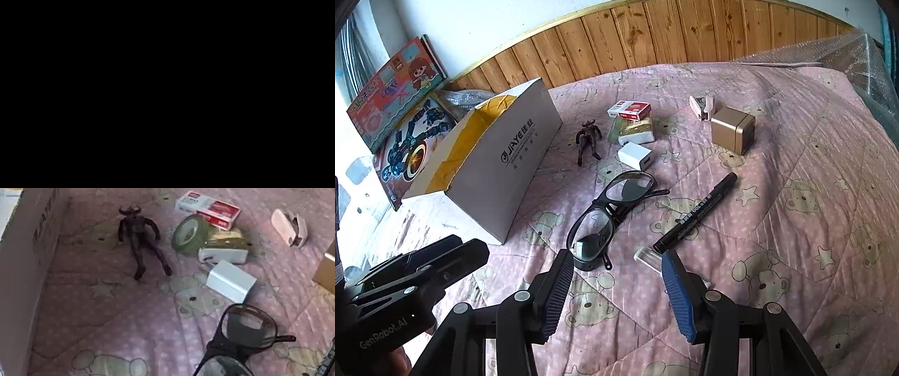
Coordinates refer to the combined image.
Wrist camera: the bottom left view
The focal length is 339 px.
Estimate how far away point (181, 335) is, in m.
0.29
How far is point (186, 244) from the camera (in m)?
0.35
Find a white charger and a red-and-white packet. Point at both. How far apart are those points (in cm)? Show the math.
White charger: at (232, 282), depth ~ 32.1 cm
Red-and-white packet: at (210, 208), depth ~ 36.1 cm
Gap in the image plane ~ 9.2 cm
Depth gap = 36.1 - 32.1 = 4.0 cm
Straight-line distance = sqrt(gap in the image plane**2 + depth gap**2) = sqrt(9.2**2 + 4.0**2) = 10.0 cm
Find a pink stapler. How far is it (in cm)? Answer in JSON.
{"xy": [289, 227], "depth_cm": 41.1}
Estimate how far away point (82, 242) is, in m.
0.35
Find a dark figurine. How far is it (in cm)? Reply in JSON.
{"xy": [144, 238], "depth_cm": 35.5}
